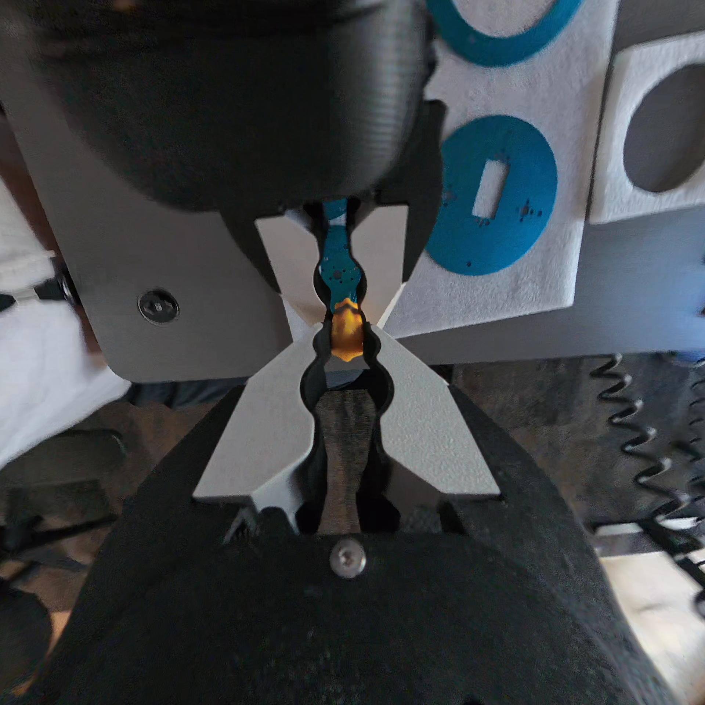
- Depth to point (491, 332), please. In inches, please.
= 12.0
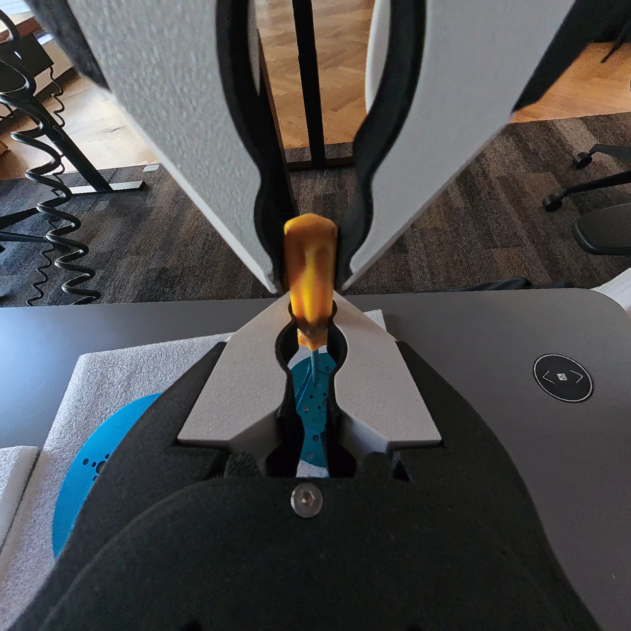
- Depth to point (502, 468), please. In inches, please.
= 2.3
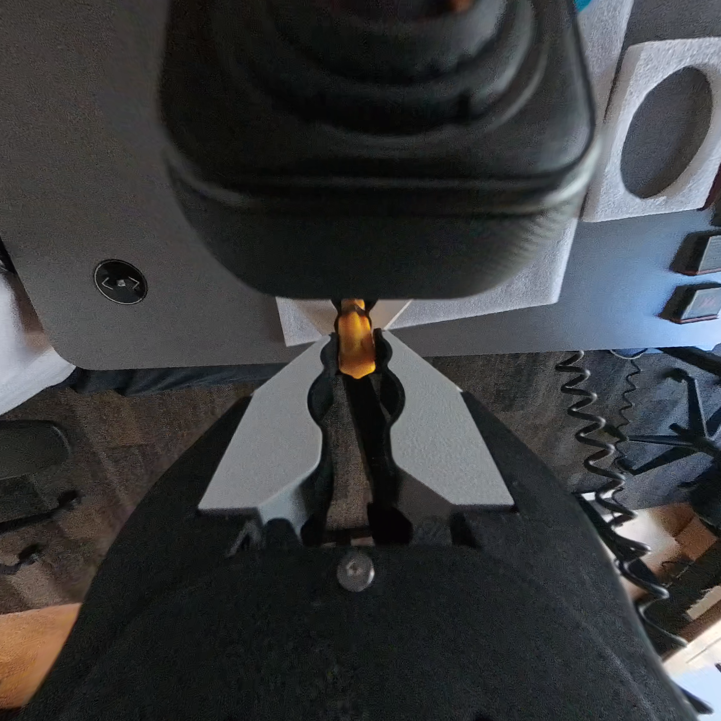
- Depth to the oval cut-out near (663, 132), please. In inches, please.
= 10.1
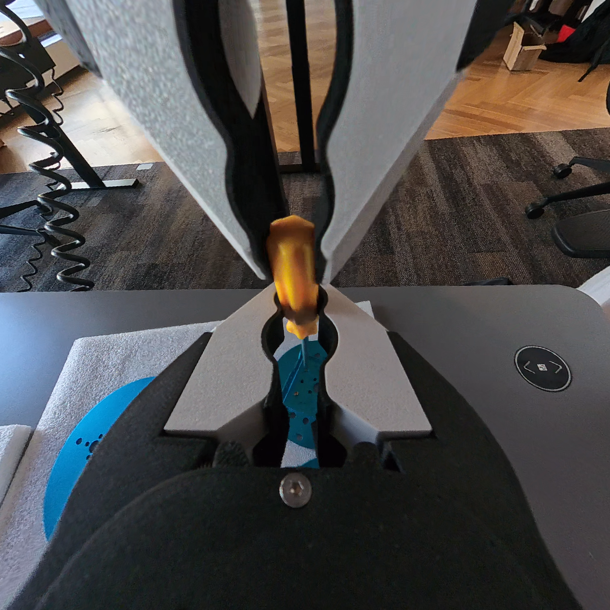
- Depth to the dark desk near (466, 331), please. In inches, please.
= 8.5
